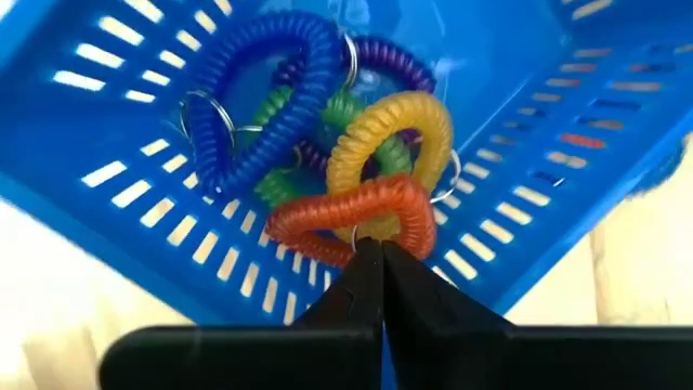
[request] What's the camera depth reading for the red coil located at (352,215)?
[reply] 9.8cm
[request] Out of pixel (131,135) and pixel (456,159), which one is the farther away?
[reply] pixel (456,159)
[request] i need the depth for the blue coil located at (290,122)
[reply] 10.3cm
